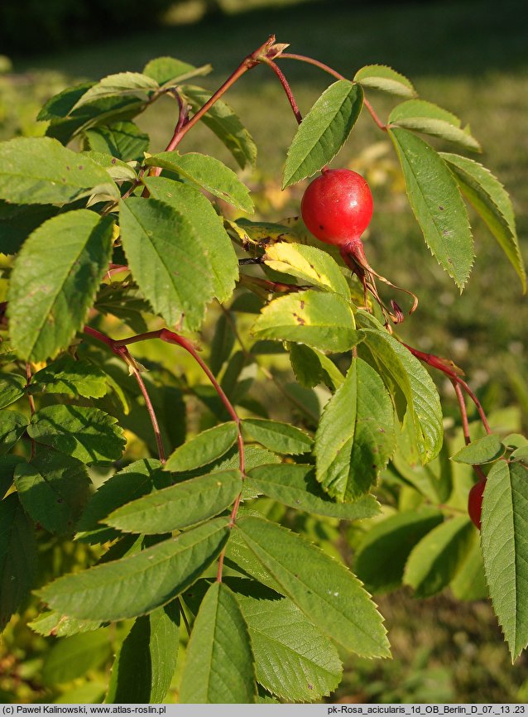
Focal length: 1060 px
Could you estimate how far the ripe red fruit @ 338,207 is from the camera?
The range from the camera to the ripe red fruit @ 338,207 is 20.7 cm.

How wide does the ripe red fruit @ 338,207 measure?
In reality, the ripe red fruit @ 338,207 is 1.4 cm wide.

